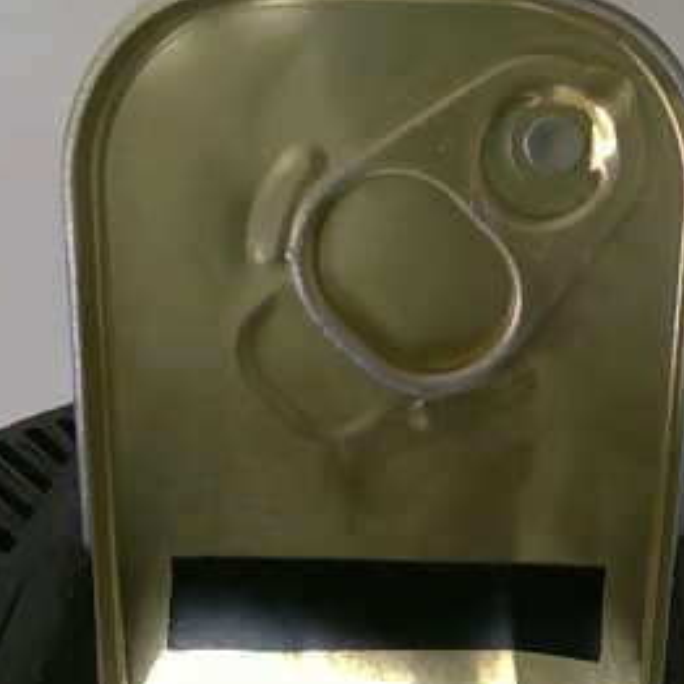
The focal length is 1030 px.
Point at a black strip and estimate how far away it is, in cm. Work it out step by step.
Position in the image: (385, 606)
Opposite edges: (171, 602), (601, 613)
Span in pixels = √((601 − 171)² + (613 − 602)²) = 430 px
Physical span ≈ 3.9 cm
Depth = focal length × physical span ÷ span in pixels = 1030 × 3.9 ÷ 430 = 9.3 cm
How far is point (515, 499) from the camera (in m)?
0.09
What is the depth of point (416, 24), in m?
0.08
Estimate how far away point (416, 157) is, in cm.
8.6
